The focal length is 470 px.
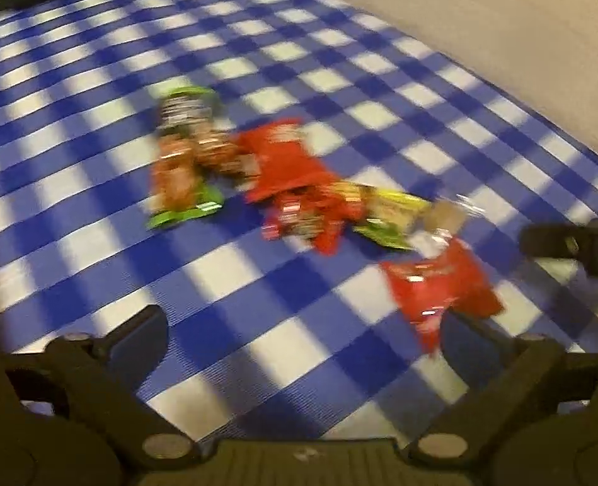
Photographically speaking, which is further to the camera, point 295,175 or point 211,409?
point 295,175

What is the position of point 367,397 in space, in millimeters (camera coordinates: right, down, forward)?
(31, 72, 208)

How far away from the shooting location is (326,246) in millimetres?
258

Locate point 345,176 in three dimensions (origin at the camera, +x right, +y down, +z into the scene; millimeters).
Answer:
(30, -42, 299)

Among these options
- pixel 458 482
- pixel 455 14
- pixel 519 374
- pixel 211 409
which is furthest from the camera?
pixel 455 14

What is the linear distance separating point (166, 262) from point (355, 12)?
1.155 feet

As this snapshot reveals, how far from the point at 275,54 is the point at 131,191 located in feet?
0.639

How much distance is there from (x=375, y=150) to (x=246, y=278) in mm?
136

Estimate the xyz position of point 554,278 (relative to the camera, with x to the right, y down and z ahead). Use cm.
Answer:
(15.5, 2.5, 25.7)

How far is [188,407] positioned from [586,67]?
374mm

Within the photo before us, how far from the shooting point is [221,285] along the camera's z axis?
0.241m

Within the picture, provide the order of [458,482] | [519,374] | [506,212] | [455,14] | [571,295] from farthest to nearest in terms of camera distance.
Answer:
[455,14]
[506,212]
[571,295]
[519,374]
[458,482]

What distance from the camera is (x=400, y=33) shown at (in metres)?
0.431

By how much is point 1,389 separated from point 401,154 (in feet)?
0.955

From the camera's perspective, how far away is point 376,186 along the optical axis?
0.970 ft

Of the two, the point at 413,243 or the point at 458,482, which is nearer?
the point at 458,482

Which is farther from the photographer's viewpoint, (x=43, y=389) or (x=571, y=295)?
(x=571, y=295)

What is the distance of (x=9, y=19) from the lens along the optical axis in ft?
1.378

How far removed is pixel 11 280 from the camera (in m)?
0.228

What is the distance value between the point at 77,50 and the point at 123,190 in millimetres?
203

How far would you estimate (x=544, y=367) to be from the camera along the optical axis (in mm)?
81

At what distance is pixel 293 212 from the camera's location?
25.4cm

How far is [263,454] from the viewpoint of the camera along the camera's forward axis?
0.063 metres
